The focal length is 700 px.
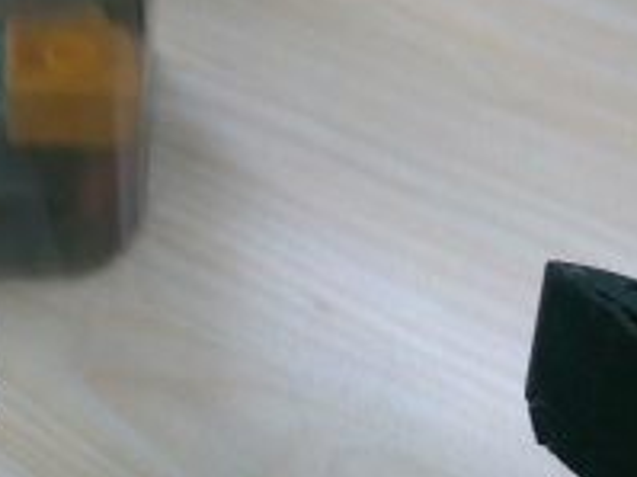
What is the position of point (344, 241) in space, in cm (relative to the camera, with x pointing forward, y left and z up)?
(23.9, -0.8, -0.1)

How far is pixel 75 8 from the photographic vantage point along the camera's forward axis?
0.345 feet

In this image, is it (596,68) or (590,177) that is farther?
(596,68)

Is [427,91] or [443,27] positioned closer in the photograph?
[427,91]

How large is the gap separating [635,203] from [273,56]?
0.465 feet

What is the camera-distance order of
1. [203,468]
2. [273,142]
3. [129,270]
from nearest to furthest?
1. [203,468]
2. [129,270]
3. [273,142]

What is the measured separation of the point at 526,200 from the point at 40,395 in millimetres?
177

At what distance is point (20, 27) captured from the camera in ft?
0.40

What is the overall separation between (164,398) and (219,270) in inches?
1.83

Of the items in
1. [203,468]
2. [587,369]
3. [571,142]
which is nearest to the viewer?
[587,369]

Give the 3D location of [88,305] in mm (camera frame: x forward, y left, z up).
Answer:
(211, 73, -21)

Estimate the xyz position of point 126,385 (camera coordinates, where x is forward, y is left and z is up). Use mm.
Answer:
(200, 57, -44)

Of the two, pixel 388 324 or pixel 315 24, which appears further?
pixel 315 24

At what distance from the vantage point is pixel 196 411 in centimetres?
20.0

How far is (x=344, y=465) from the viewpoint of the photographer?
0.20 m

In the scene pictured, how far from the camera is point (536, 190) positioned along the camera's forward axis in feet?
0.86

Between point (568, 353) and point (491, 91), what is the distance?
209 millimetres

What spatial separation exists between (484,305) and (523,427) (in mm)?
39

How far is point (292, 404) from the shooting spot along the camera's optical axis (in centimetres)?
20.7

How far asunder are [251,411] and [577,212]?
13.6cm

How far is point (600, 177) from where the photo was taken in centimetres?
27.0

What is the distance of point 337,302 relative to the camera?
0.23 metres

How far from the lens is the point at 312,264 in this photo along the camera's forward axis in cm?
23.2
